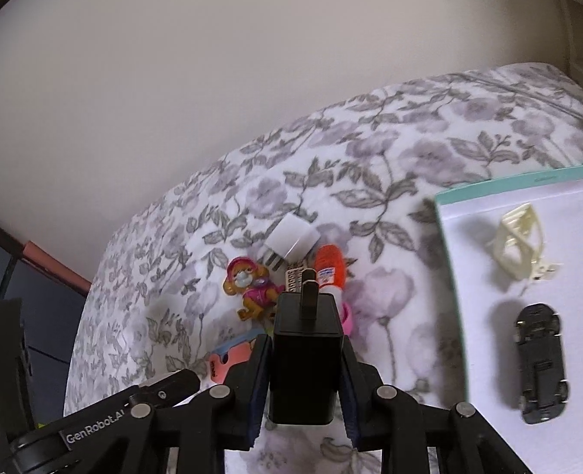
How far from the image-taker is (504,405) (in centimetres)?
10.2

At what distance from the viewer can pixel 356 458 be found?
0.135 metres

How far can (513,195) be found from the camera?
0.166 m

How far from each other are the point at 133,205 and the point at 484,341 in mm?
863

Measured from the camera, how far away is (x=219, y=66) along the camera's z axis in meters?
0.394

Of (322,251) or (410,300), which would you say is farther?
(322,251)

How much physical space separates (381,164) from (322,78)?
228mm

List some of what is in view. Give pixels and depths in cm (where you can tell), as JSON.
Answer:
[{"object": "plain cream wall", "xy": [209, 76], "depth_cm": 40.9}, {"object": "white cube-shaped plug adapter", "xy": [291, 242], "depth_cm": 25.1}, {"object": "cream plastic frame-shaped clip", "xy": [519, 244], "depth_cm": 12.4}, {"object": "teal-rimmed white tray", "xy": [450, 270]}]

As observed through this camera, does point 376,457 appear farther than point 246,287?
No

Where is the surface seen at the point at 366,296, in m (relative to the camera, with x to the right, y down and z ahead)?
(0.061, 0.048, 0.207)

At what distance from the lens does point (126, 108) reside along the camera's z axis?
0.463 m

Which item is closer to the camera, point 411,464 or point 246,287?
point 411,464

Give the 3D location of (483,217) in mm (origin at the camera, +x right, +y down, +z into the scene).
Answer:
(161, -22, 181)

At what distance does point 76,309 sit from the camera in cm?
112.1

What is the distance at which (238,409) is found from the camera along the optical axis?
0.225 feet

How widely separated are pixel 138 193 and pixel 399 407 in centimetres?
79.1

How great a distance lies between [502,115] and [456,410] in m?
0.337

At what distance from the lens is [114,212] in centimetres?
74.8
